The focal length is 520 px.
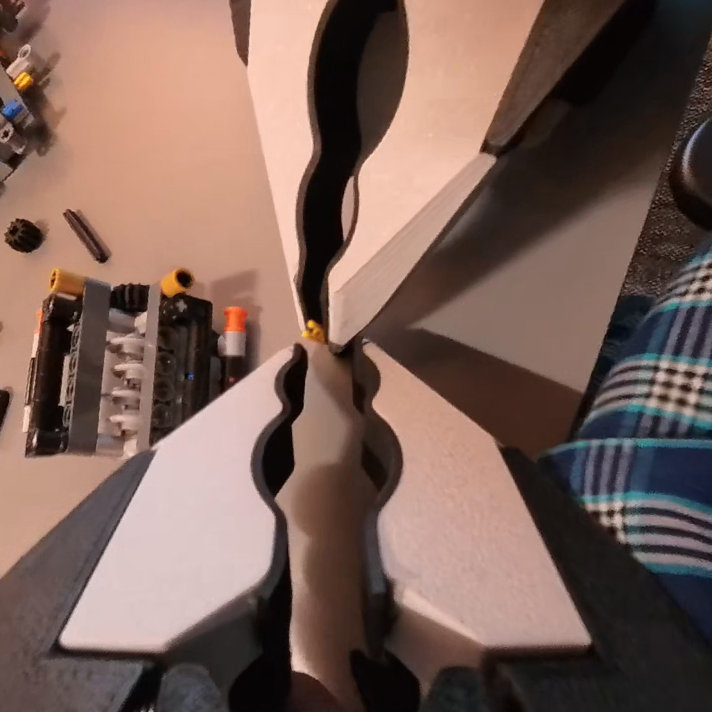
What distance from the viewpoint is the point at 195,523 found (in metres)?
0.076

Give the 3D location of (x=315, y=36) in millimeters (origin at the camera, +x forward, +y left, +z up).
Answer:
(108, 8, 62)

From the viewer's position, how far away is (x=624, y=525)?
0.078m

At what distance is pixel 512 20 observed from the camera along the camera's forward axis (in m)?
0.089

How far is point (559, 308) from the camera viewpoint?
0.143 m

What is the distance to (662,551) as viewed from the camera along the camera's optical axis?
0.072 m

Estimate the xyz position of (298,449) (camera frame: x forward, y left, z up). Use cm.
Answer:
(15.1, 1.7, -2.9)

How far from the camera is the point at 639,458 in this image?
83 mm

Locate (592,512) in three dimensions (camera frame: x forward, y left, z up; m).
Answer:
(0.083, -0.037, -0.026)

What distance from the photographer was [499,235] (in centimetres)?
15.4

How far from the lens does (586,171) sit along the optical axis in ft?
0.502

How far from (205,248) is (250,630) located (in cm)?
14.5

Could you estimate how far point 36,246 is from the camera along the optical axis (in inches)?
8.27
